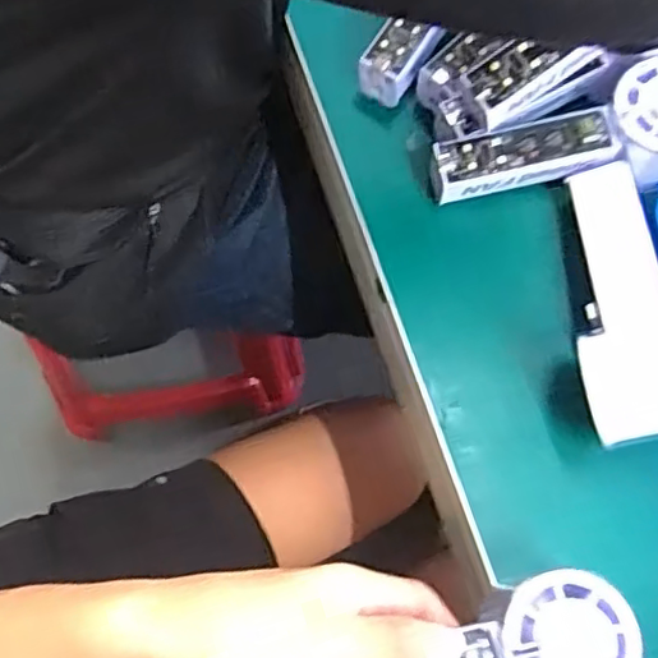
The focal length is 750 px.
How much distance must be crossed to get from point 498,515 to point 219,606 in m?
0.16

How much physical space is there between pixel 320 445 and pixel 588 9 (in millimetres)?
410

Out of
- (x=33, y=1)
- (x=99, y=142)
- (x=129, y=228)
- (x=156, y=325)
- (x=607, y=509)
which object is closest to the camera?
(x=33, y=1)

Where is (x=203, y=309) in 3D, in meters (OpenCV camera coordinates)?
(-0.102, -0.015, 0.605)

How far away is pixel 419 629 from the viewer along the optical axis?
31.3 cm

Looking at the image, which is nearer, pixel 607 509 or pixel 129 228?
pixel 607 509

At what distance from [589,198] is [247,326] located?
30.3 cm

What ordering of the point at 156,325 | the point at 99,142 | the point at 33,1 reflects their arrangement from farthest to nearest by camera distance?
the point at 156,325, the point at 99,142, the point at 33,1

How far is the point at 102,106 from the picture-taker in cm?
43.3

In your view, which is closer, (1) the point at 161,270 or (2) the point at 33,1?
(2) the point at 33,1

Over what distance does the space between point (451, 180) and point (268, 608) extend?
0.805ft

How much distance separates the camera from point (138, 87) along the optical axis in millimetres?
418

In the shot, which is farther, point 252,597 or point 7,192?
point 7,192

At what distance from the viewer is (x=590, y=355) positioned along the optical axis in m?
0.38

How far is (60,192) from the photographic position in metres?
0.49

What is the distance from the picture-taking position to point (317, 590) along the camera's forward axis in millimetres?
319

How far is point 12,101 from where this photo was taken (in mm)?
428

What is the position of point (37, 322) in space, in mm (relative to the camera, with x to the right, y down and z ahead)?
(-233, -5, 590)

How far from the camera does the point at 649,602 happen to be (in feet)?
1.29

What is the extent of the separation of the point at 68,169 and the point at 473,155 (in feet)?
0.83

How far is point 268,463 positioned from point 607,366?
297 mm

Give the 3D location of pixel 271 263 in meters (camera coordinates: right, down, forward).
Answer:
(-0.045, -0.050, 0.579)

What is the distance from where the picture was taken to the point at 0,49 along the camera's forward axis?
393 millimetres
